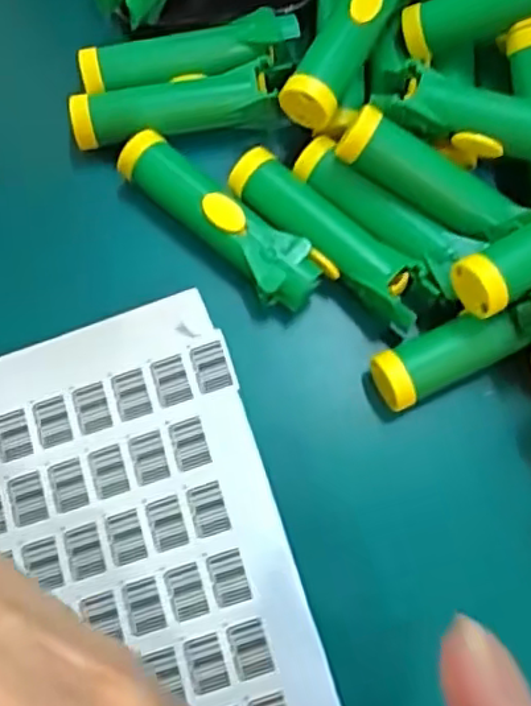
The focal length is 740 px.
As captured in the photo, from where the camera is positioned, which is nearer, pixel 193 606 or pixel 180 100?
pixel 193 606

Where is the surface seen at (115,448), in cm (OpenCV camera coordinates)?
(-4.6, 2.9, 23.1)

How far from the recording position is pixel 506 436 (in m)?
0.253

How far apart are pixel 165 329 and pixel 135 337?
0.010 metres

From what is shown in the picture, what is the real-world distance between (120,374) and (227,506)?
2.06 inches

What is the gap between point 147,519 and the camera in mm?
226

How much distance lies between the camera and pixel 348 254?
248mm

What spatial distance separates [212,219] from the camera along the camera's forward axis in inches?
9.74

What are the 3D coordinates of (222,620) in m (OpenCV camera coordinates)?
(-0.012, 0.076, 0.219)

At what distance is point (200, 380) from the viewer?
231 millimetres

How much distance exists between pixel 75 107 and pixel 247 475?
14.3 centimetres

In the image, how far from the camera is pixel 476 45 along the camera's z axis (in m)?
0.261

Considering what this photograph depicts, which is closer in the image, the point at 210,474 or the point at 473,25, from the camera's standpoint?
the point at 210,474

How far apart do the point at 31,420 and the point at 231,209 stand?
0.307 ft

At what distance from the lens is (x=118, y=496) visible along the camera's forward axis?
0.749 ft

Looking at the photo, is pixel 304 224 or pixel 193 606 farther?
pixel 304 224

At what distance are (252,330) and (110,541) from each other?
89 mm

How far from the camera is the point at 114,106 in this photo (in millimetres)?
263

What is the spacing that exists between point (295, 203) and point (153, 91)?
2.62 inches

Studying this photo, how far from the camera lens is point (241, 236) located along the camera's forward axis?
0.807 ft

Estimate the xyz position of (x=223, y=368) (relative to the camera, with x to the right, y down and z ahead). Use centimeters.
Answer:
(-1.3, 0.5, 23.0)
